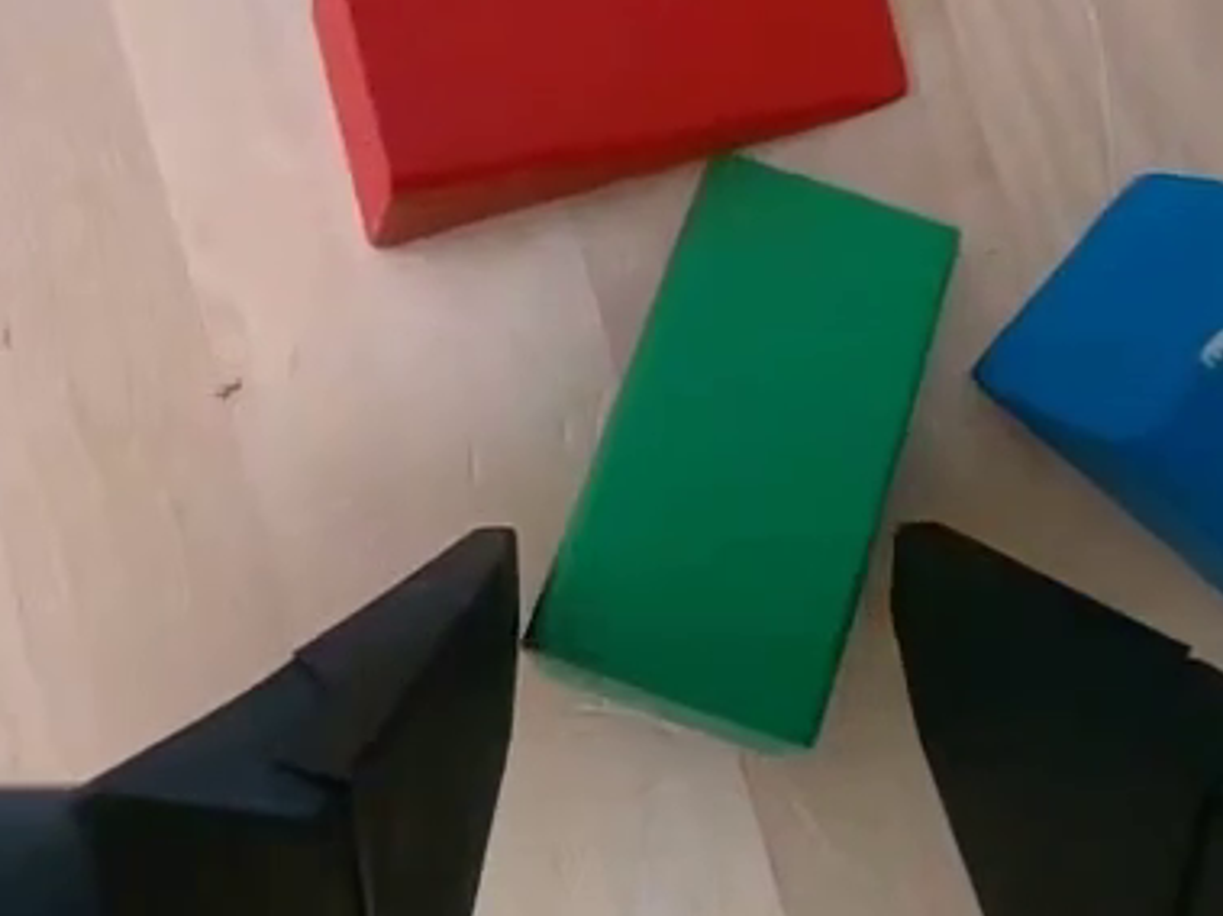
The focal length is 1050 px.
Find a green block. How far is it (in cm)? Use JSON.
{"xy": [692, 620], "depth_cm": 10.4}
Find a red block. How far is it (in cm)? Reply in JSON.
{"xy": [592, 27], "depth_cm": 10.6}
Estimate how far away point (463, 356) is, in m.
0.124
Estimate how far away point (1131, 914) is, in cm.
6.6
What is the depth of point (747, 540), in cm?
10.6
